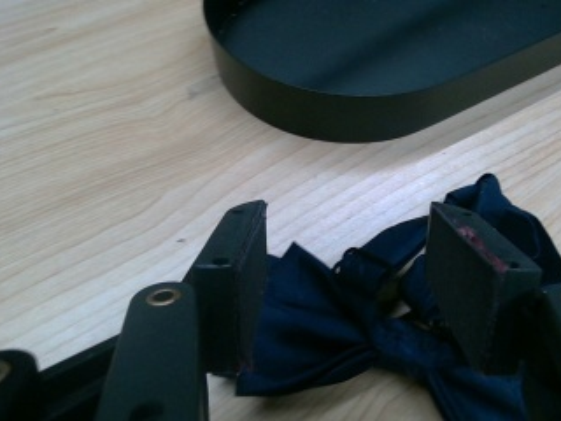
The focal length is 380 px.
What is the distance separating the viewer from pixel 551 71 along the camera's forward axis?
20.0 centimetres

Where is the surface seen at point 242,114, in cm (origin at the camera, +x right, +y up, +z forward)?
(-1.9, 4.9, 19.5)

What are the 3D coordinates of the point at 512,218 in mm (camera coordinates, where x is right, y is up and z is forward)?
(81, -3, 126)

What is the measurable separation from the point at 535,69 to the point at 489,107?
0.035 metres

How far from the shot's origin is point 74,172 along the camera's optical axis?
18.1 centimetres

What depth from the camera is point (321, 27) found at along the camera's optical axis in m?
0.227

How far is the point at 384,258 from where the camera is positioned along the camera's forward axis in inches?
4.64

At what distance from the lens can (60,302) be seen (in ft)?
0.492

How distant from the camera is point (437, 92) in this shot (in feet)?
0.528

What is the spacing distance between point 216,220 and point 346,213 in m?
0.055

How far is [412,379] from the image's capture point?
0.125 metres

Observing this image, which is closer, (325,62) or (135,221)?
(135,221)

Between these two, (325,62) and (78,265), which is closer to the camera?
(78,265)

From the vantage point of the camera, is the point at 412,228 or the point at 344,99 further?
the point at 344,99

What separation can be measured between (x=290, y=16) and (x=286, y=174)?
0.119 meters

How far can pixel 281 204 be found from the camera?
166 millimetres

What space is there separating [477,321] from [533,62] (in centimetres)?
17.2
